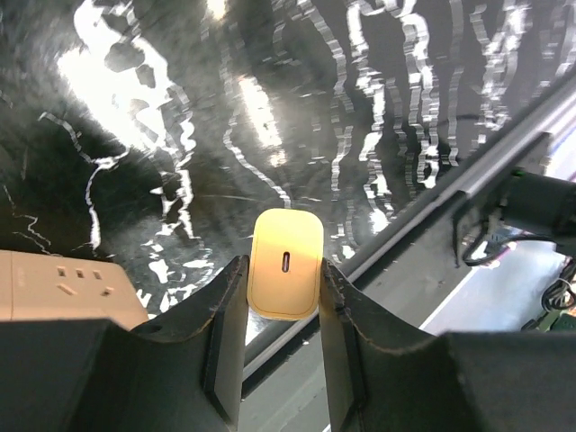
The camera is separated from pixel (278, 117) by 19.3 cm.
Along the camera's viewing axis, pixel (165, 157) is 16.3 cm out.
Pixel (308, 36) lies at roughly 18.8 cm from the camera.
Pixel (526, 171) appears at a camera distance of 40.6 cm.
